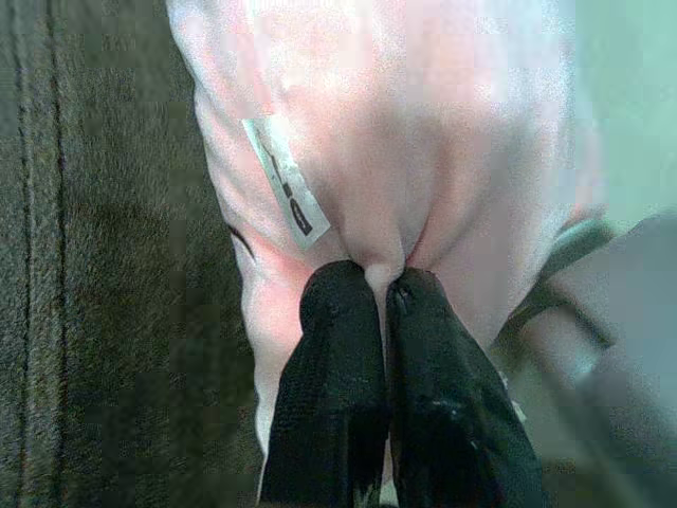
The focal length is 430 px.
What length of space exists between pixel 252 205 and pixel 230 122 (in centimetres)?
1.9

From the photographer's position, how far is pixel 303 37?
0.084m

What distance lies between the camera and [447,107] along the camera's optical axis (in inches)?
3.28

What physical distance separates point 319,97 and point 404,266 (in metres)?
0.038

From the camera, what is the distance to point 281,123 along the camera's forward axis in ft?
0.292

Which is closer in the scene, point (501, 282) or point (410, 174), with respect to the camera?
point (410, 174)

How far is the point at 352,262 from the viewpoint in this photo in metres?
0.093

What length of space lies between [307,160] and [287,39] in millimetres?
24

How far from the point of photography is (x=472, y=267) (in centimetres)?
10.0

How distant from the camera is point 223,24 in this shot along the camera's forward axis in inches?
3.66

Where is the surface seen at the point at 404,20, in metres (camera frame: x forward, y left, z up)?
(0.081, -0.012, 0.044)

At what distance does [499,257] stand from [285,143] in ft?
0.186

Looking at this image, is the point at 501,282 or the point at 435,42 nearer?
the point at 435,42

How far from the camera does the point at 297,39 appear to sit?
85 mm

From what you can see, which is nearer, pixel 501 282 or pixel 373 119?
pixel 373 119

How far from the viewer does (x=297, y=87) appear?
8.6 centimetres

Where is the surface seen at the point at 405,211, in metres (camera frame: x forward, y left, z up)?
(0.088, -0.013, 0.009)

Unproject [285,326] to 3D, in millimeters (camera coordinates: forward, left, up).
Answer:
(108, 14, -18)

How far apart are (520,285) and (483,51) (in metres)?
0.058

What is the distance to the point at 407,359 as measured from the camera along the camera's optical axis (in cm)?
6.5

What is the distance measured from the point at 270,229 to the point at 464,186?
0.044m
